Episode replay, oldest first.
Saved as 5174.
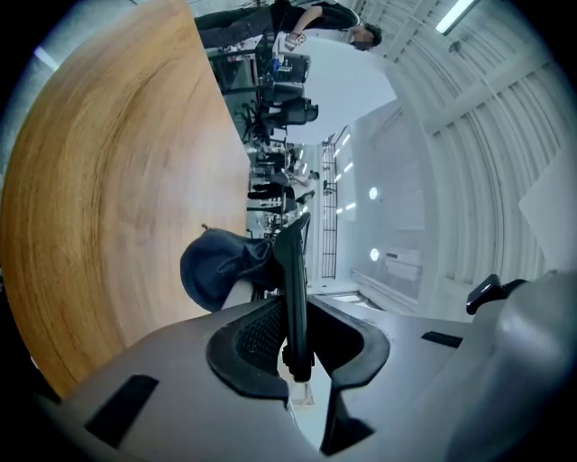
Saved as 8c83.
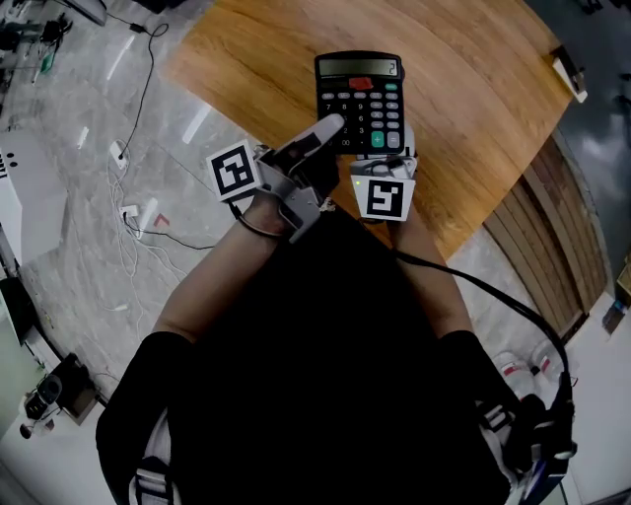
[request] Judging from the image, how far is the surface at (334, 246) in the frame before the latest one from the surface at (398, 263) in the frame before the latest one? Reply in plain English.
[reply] Somewhere around 3.01 m.
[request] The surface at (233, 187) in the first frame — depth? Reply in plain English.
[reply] About 0.65 m from the camera.
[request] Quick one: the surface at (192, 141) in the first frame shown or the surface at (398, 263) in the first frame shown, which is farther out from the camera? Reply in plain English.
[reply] The surface at (398, 263) in the first frame shown lies farther out.
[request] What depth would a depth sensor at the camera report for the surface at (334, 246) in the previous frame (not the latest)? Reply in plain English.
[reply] 6.52 m, roughly.
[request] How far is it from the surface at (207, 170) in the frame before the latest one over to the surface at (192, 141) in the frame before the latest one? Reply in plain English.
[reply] Best guess: 0.12 m.
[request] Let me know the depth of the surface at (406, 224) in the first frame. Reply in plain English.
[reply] Approximately 4.00 m.
